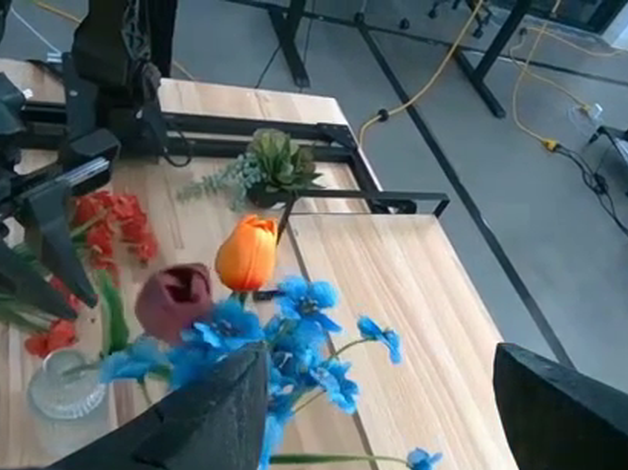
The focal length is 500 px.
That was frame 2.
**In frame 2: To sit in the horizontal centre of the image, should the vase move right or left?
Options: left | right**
right

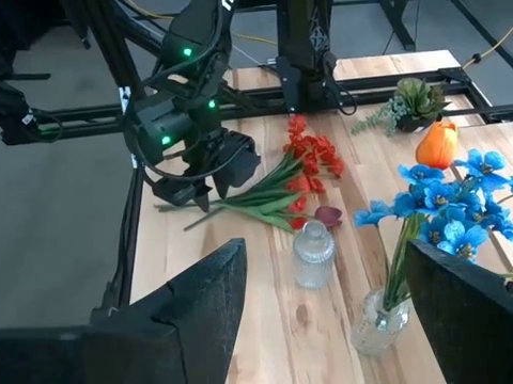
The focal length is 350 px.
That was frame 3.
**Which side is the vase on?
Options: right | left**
right

